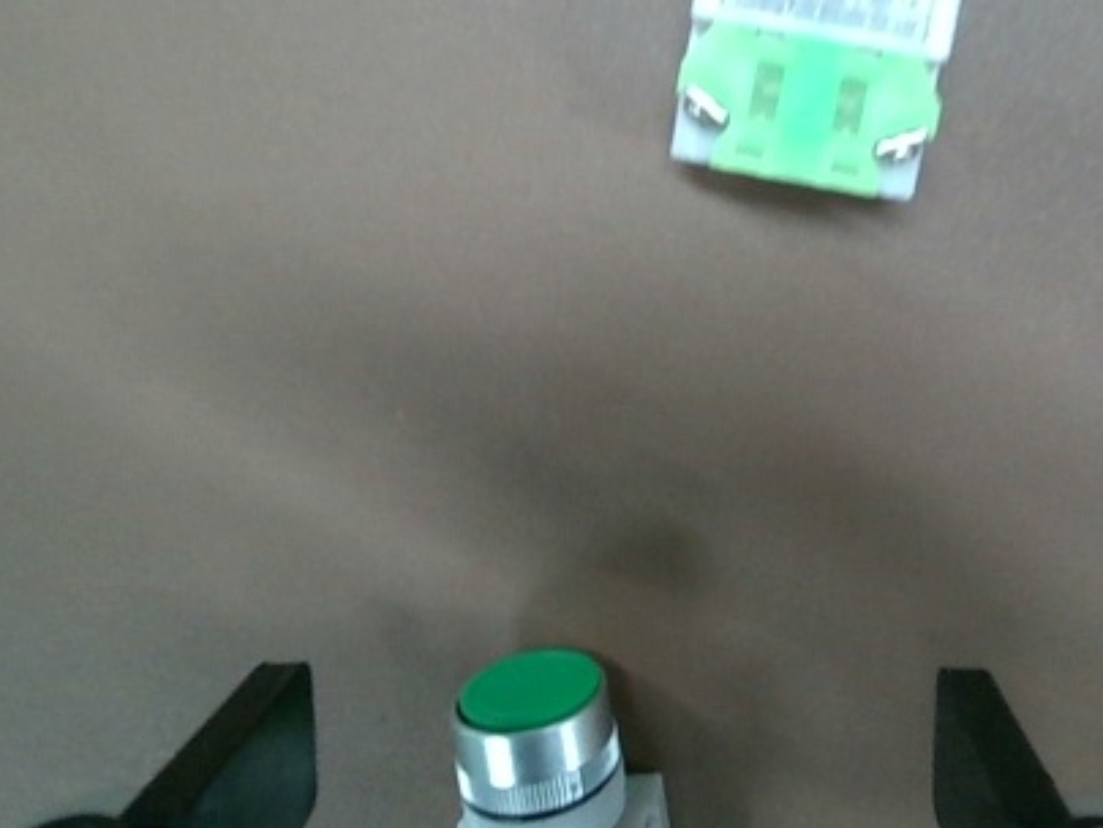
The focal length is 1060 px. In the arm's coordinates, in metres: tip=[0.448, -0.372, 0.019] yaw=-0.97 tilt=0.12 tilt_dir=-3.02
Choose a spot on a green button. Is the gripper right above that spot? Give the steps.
Green button: at (543, 687)
Where the gripper would land: (646, 607)
Gap right in the picture ≈ -0.016 m
Gap up in the picture ≈ -0.008 m
Picture right, in the arm's axes = (cos(yaw), sin(yaw)) = (cos(-0.97), sin(-0.97)) = (0.565, -0.825)
Picture up, in the arm's axes = (-sin(yaw), cos(yaw)) = (0.825, 0.565)
Move = gap right × picture right + gap up × picture up = -0.016 × (0.565, -0.825) + (-0.008) × (0.825, 0.565) = (-0.016, 0.009) m
Goal = tip + move = (0.448, -0.372) + (-0.016, 0.009) = (0.432, -0.363) m
Length of the move = √((-0.016)² + 0.009²) = 0.018 m
Lined up (within 0.02 m)? 0.018 < 0.02, so yes
